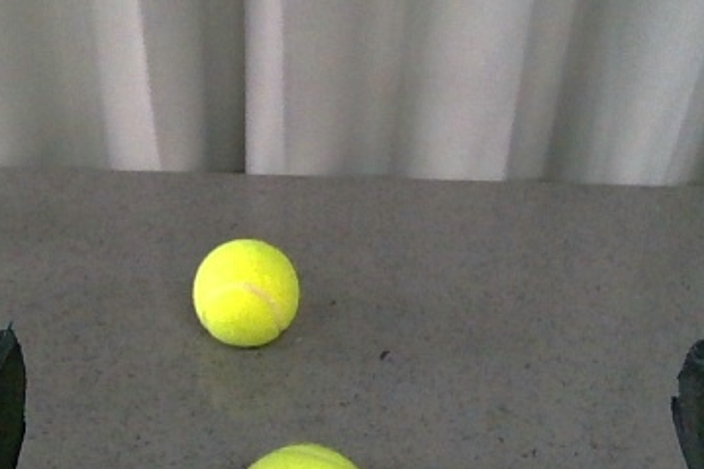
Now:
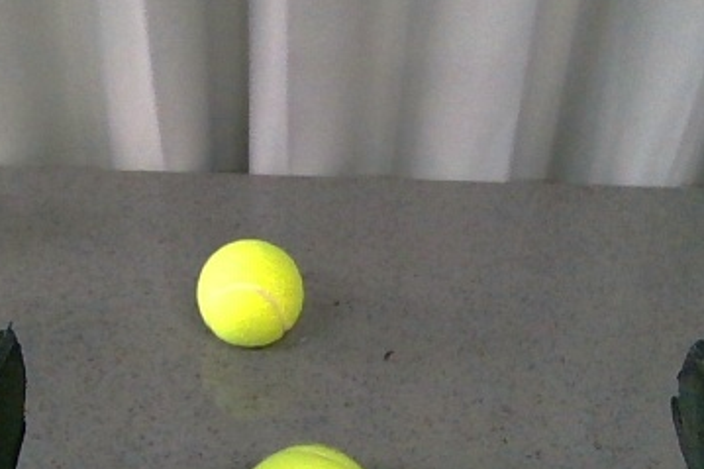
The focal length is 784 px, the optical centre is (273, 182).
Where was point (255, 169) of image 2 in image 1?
[252, 169]
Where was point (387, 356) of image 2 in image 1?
[383, 355]
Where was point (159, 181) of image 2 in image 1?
[156, 181]
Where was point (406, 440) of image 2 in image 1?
[402, 439]
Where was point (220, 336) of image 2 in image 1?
[216, 336]
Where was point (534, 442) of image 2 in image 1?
[530, 441]
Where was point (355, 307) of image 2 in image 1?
[352, 306]
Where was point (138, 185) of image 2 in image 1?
[134, 185]
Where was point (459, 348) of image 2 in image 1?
[456, 347]
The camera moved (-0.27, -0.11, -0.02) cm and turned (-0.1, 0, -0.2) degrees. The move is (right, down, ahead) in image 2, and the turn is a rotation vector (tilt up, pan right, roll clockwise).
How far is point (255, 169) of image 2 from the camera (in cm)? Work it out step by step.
Same point in image 1: (252, 169)
Lens distortion: small
Corrected for the turn = (252, 169) rotated by (0.1, 0, 0.2) degrees = (252, 168)
Disparity in x = 252 - 255 = -3 px, too small to triangulate
Depth by eye ~ 72.0 cm
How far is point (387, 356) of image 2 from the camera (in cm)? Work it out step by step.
Same point in image 1: (383, 355)
Lens distortion: small
Corrected for the turn = (383, 355) rotated by (0.1, 0, 0.2) degrees = (382, 354)
Disparity in x = 382 - 387 = -5 px, too small to triangulate
Depth by eye ~ 50.3 cm
